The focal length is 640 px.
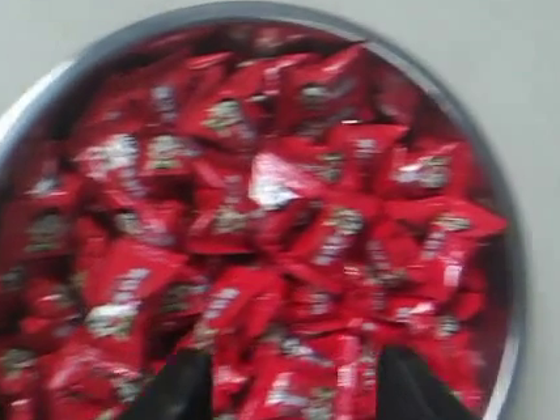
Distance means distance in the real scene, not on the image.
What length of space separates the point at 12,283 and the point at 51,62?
0.097 metres

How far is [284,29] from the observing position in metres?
0.273

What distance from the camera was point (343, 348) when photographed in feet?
0.906

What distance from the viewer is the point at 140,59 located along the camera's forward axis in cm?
24.9

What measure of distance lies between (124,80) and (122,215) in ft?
0.167

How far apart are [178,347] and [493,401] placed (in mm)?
135

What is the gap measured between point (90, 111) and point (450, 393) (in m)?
0.194

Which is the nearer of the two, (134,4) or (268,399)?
(268,399)

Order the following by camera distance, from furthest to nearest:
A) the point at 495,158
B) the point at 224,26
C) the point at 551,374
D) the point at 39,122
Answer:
the point at 551,374
the point at 495,158
the point at 224,26
the point at 39,122

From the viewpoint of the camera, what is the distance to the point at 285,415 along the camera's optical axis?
0.783 ft

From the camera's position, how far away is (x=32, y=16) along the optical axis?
0.277m

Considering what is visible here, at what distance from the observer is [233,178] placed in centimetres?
25.5

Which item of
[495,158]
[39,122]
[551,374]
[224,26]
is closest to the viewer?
[39,122]

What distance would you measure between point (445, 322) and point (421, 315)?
0.041 ft

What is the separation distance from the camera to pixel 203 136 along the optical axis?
0.825ft

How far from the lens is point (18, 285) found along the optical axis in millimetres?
236

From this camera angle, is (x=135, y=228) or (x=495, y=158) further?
(x=495, y=158)

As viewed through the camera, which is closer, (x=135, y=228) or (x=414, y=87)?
(x=135, y=228)

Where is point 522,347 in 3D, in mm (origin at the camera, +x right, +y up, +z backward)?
(106, -60, -278)

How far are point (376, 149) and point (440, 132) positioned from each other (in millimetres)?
31

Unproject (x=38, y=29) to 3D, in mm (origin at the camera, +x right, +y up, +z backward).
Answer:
(-101, 75, -276)

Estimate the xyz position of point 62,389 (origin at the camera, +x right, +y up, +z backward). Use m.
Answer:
(-0.077, -0.064, -0.232)

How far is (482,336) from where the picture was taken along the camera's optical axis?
291 millimetres
